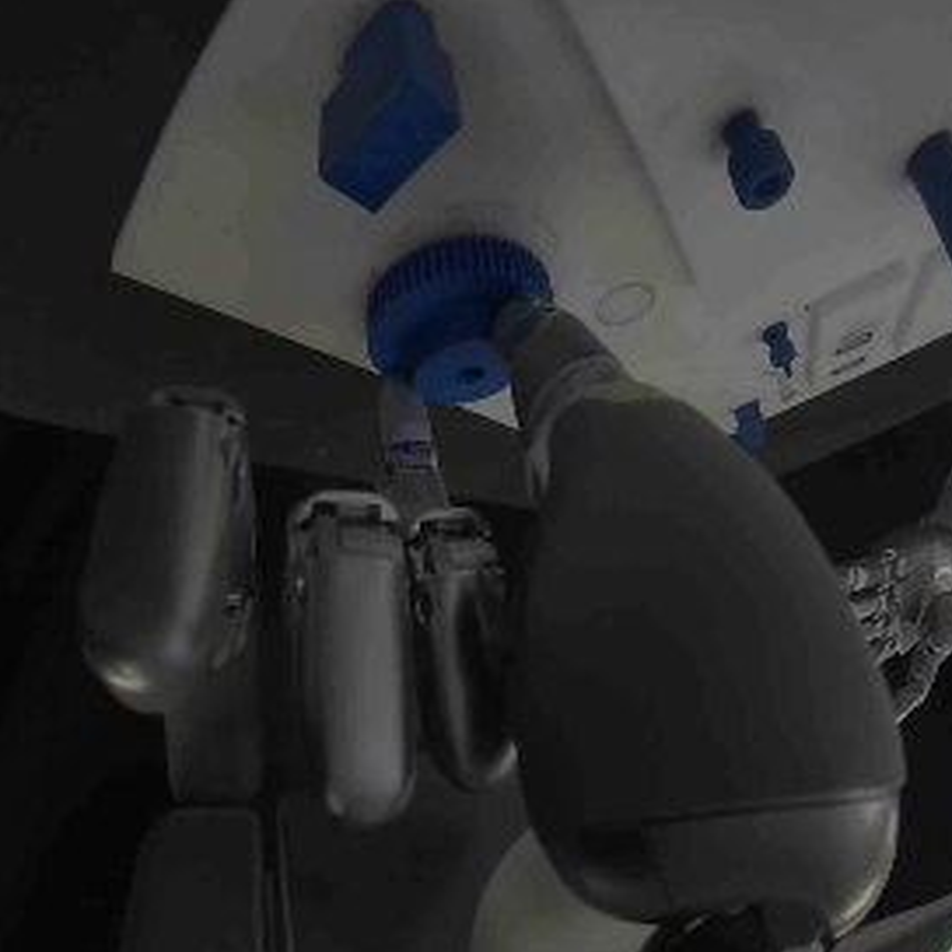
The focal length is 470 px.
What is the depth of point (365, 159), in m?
0.065
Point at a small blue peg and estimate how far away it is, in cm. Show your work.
Pixel: (757, 162)
Endpoints: (733, 117), (775, 202)
Size in pixels = sqrt((775 - 733)**2 + (202 - 117)**2) = 95 px
Actual size ~ 1.7 cm
Distance from the camera = focal length * actual size / size in pixels = 470 * 1.7 / 95 = 8.4 cm
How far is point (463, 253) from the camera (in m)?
0.118
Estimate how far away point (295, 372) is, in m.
0.167
